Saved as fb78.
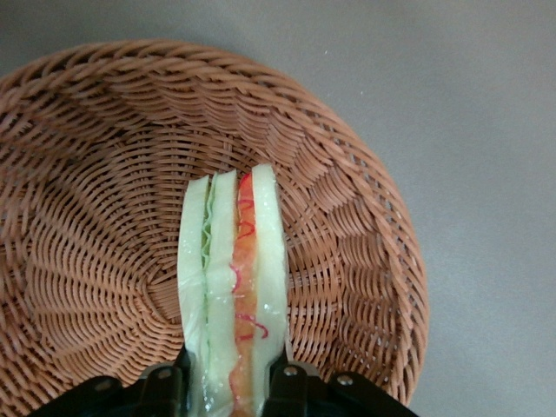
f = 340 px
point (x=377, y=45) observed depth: 20.7 centimeters
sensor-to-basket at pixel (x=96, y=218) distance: 21.4 centimeters
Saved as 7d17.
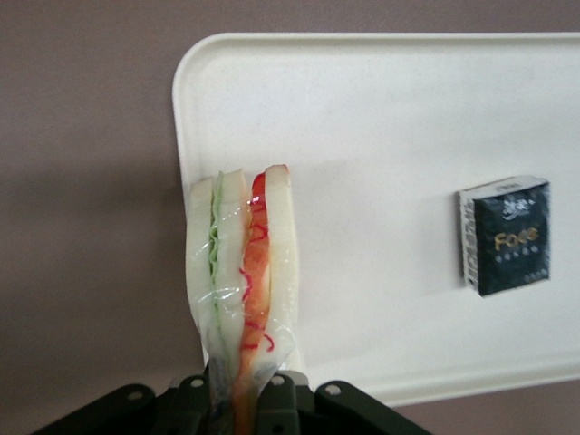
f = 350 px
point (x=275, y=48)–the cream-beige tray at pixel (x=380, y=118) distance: 7.9 centimeters
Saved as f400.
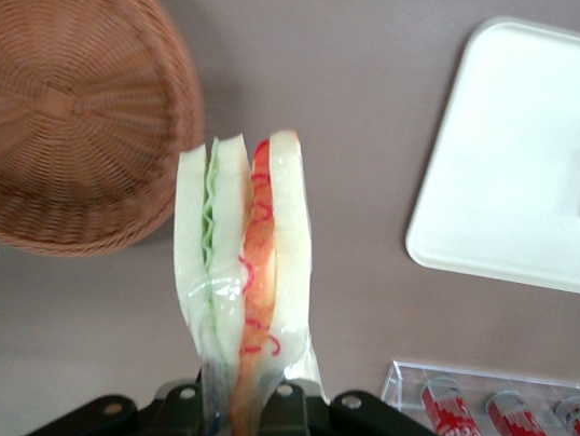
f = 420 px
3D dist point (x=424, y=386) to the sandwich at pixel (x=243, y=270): 52.0 centimeters
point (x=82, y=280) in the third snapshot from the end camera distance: 22.3 centimeters
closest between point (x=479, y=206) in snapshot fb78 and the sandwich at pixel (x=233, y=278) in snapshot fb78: the sandwich at pixel (x=233, y=278) in snapshot fb78
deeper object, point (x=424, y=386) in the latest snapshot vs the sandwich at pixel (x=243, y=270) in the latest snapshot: point (x=424, y=386) in the latest snapshot
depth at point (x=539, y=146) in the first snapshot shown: 21.4 centimeters
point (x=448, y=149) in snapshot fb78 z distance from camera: 21.6 centimeters
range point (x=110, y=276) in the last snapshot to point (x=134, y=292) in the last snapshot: 3.3 centimeters
